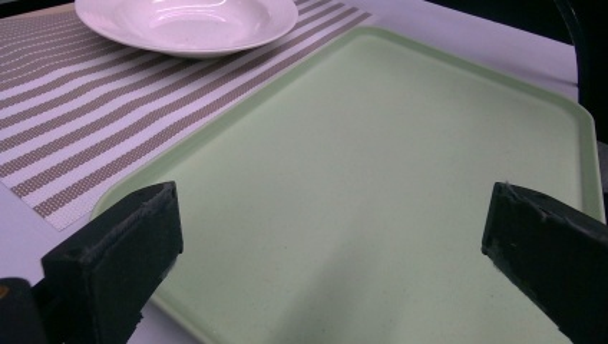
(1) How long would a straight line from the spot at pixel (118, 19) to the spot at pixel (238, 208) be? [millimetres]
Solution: About 245mm.
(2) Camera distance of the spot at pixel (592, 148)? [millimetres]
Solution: 268mm or so.
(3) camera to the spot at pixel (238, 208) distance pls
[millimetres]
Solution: I'd estimate 194mm.
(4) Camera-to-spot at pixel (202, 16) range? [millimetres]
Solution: 359mm.
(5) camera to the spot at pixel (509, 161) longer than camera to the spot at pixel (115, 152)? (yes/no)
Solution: yes
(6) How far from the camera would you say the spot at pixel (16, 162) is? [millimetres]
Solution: About 199mm.
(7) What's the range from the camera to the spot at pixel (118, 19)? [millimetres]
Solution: The depth is 300mm.
